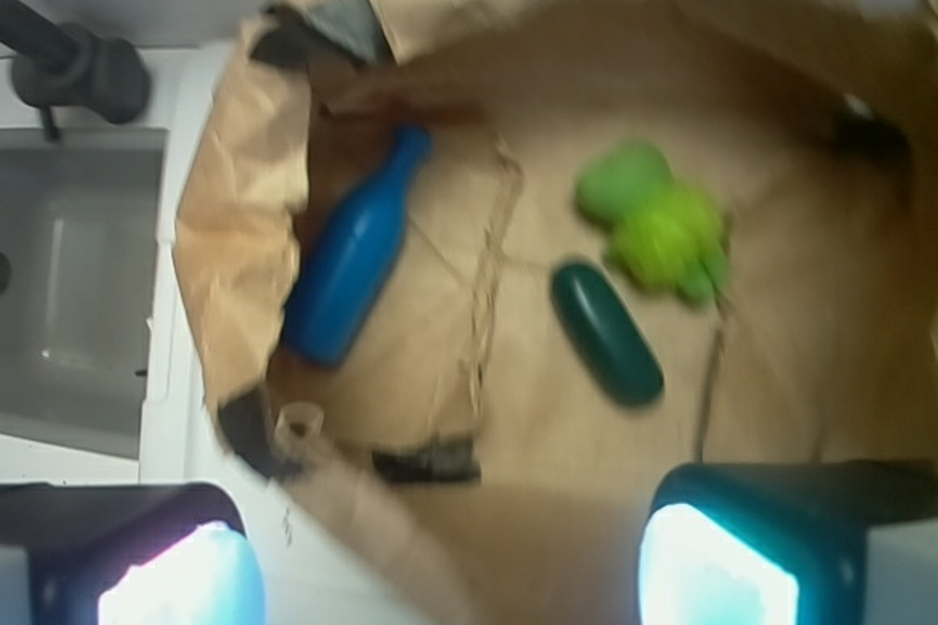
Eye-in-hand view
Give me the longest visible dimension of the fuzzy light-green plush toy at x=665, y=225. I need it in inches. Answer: ~3.0 inches
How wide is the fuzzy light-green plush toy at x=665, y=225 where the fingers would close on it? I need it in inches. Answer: ~1.6 inches
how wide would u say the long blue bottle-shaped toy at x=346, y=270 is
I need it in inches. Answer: ~1.3 inches
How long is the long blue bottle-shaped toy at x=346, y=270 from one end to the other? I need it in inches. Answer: ~4.4 inches
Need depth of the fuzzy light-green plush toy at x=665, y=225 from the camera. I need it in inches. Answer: ~8.1 inches
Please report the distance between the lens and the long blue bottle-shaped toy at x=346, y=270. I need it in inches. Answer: ~8.8 inches
